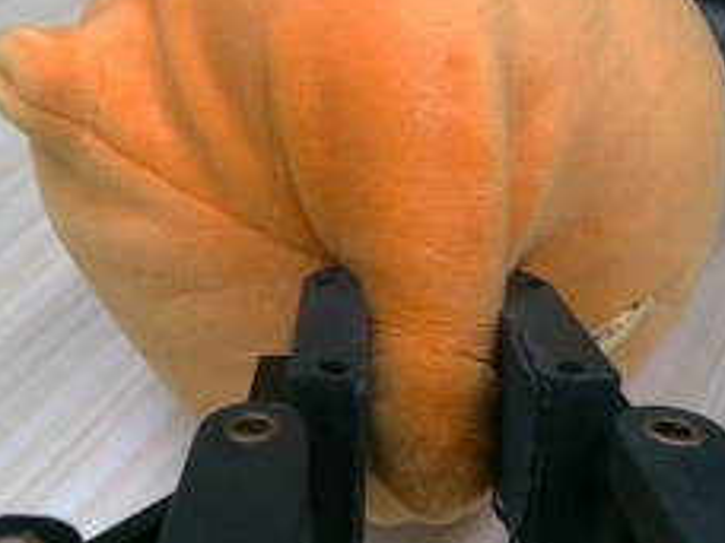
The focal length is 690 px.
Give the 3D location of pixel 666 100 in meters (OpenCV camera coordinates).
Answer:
(0.053, -0.030, 0.120)

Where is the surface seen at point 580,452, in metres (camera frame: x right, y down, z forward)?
(0.024, 0.020, 0.076)

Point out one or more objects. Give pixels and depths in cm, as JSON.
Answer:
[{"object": "orange plush toy", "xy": [373, 147], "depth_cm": 9.0}]

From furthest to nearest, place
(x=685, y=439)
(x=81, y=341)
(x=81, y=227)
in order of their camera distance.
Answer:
(x=81, y=341) > (x=81, y=227) > (x=685, y=439)

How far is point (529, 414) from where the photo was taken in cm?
7.8

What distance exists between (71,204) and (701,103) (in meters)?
0.11

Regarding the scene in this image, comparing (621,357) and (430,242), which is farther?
(621,357)

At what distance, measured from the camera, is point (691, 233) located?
11.7cm

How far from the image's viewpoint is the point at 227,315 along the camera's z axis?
108mm

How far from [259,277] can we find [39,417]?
10.0 centimetres

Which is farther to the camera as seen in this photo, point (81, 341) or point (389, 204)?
point (81, 341)

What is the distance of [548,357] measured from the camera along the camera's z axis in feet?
0.26

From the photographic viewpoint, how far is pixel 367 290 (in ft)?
0.30

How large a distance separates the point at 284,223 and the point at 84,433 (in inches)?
3.94

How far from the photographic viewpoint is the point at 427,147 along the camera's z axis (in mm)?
88

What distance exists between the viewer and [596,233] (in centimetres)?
10.4

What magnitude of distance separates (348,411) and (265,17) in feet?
0.19

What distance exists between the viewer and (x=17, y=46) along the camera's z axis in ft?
0.32
